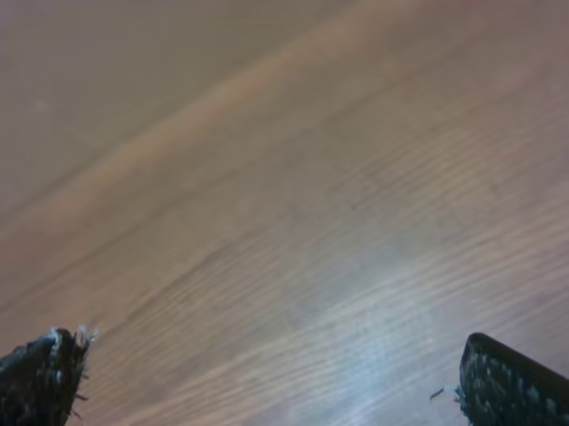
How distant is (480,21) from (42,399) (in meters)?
0.537

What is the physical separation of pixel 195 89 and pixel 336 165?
26.4 cm

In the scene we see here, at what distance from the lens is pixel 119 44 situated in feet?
1.557

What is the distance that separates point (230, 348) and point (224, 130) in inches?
11.08

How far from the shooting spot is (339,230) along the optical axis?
0.392 m

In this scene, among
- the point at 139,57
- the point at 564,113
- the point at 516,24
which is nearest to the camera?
the point at 564,113

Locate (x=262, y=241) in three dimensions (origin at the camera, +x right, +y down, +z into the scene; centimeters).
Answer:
(-2.4, 3.1, 41.6)

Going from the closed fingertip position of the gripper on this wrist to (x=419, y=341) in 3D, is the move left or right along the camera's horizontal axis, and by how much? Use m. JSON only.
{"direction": "right", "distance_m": 0.114}

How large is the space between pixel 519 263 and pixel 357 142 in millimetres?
200

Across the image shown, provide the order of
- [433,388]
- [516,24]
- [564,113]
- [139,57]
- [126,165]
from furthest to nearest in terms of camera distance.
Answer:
1. [126,165]
2. [139,57]
3. [516,24]
4. [564,113]
5. [433,388]

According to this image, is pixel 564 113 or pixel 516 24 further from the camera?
pixel 516 24

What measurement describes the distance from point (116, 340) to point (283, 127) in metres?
0.316

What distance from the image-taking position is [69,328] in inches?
17.83

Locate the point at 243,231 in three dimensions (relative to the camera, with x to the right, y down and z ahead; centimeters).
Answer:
(-4.6, 2.0, 43.1)

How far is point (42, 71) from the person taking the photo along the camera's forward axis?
46.4 centimetres

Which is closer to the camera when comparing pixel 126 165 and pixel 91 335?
pixel 91 335

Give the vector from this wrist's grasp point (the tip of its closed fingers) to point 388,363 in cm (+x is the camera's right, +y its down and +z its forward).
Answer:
(8.9, 9.2, 22.7)

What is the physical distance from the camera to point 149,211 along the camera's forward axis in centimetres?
49.4

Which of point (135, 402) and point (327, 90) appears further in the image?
point (327, 90)

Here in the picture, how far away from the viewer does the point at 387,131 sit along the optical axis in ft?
1.397

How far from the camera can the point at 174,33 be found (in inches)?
19.33

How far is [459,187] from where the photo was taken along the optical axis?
0.370m

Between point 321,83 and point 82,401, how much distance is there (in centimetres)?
46.2

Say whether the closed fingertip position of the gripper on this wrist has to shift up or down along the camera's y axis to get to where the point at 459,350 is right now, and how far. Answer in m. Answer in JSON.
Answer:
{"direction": "down", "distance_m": 0.076}

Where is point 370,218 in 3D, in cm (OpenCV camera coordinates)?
(8.6, 0.5, 38.6)

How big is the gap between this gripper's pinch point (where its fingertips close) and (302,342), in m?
0.273

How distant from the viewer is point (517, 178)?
35.5 centimetres
